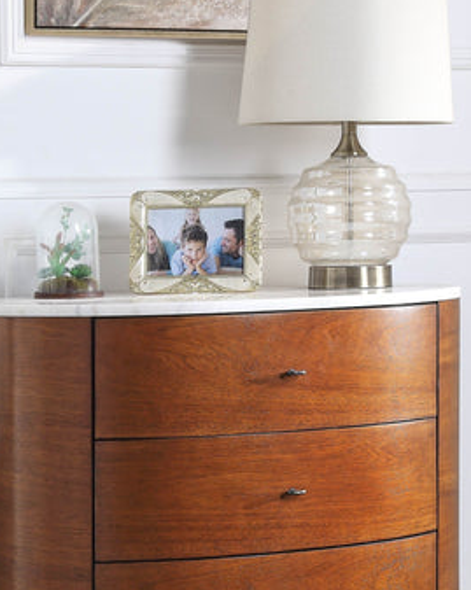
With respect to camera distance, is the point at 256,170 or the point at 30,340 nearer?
the point at 30,340

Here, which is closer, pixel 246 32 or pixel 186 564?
pixel 186 564

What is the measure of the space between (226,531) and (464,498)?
0.88 metres

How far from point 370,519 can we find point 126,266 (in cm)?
66

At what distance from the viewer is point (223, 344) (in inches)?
99.2

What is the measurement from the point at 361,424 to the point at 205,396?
30cm

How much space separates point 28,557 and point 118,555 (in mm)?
156

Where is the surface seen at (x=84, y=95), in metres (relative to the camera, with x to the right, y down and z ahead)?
(-0.27, -0.36, 2.87)

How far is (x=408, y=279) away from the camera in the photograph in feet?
10.4

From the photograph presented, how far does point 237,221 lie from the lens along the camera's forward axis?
280cm

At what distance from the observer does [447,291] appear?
110 inches

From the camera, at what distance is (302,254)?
287 cm

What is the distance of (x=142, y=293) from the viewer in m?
2.75

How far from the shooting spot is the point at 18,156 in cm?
282

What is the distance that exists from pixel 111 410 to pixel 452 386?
0.67 metres

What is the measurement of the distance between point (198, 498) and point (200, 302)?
1.03 feet

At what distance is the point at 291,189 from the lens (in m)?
3.04

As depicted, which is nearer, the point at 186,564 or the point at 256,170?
the point at 186,564

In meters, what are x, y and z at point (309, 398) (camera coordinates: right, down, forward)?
(0.12, 0.17, 2.59)

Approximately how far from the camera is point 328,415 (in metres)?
2.61

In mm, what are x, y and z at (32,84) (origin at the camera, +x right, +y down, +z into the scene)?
(-363, -375, 2829)
